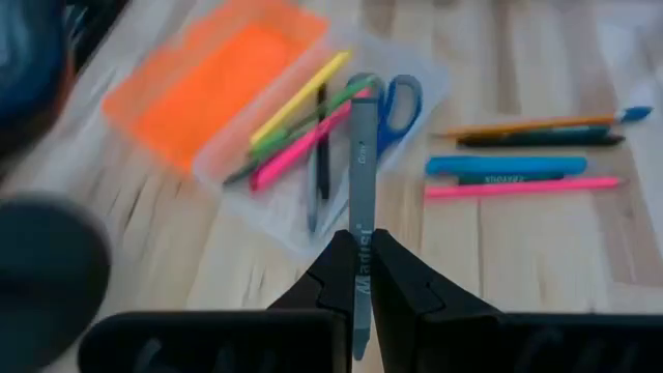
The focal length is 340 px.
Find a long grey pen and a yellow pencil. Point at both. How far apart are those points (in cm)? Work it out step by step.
Long grey pen: at (357, 135), depth ~ 10.1 cm
Yellow pencil: at (342, 57), depth ~ 33.2 cm
Difference in the image plane ~ 11.5 cm
Depth difference = 33.2 - 10.1 = 23.1 cm
Straight-line distance = sqrt(difference in the image plane**2 + depth difference**2) = sqrt(11.5**2 + 23.1**2) = 25.8 cm
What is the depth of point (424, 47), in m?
0.37
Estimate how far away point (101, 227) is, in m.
0.29
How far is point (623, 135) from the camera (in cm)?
30.4
